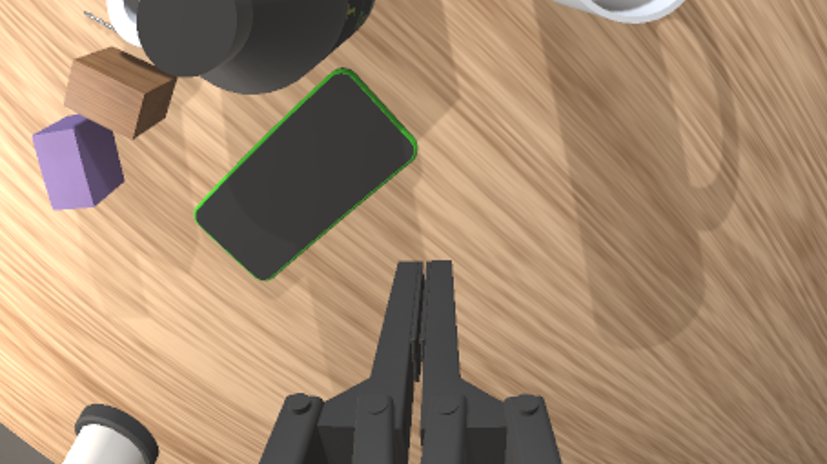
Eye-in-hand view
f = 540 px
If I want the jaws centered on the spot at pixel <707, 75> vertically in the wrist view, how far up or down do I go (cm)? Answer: up 2.1 centimetres
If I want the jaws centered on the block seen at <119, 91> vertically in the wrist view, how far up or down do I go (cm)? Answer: up 3.2 centimetres
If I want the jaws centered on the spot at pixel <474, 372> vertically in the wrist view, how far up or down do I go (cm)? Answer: down 20.8 centimetres
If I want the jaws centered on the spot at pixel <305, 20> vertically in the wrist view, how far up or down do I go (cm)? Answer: up 6.8 centimetres
